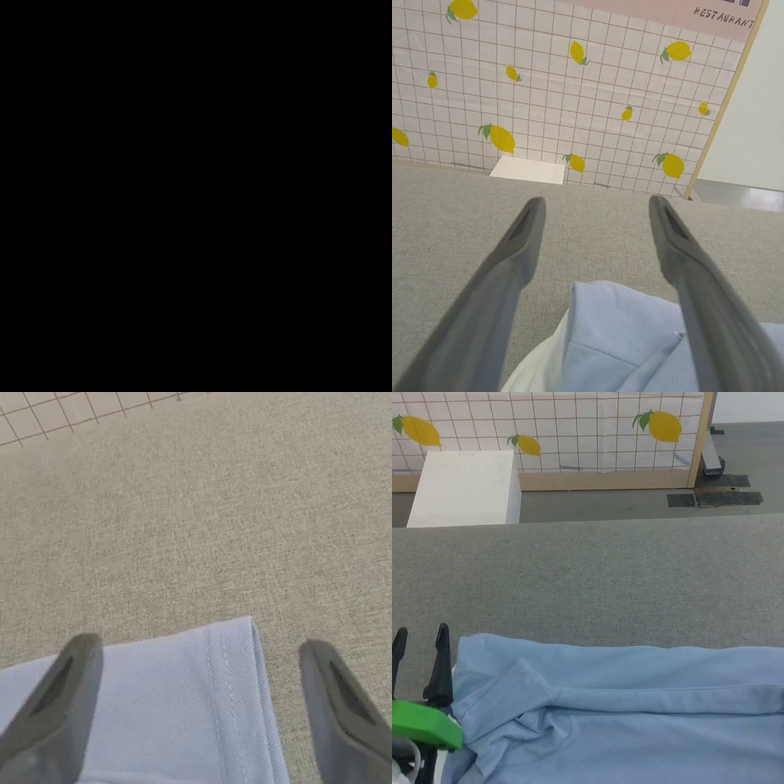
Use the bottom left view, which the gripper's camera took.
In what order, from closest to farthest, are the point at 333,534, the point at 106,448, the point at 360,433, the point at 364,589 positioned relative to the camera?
the point at 364,589 < the point at 333,534 < the point at 360,433 < the point at 106,448

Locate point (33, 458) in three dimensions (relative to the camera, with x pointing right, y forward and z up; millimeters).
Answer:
(-118, 369, 95)

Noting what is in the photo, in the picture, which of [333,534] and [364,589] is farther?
[333,534]

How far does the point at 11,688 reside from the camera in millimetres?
210

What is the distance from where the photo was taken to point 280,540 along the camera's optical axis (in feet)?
0.799

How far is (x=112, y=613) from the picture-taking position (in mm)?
235

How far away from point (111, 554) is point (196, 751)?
12.4 cm

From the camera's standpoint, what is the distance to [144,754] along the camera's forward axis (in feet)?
0.588

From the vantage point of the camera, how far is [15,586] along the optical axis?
0.868 ft

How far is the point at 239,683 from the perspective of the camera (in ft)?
0.620

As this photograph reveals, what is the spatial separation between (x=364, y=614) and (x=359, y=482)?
86mm

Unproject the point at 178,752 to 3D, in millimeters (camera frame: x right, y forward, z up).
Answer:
(-6, 177, -59)

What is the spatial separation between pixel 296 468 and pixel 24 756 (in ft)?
0.781

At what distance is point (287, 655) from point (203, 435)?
184 millimetres

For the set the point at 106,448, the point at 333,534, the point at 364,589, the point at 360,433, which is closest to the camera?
the point at 364,589

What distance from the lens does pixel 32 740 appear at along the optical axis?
80mm

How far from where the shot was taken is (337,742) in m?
0.085

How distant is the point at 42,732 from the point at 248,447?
257 millimetres

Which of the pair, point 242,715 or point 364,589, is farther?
point 364,589

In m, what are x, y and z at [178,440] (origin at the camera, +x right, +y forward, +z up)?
(-0.010, 0.334, 0.097)

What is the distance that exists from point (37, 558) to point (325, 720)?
22.0cm

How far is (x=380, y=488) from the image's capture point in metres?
0.255
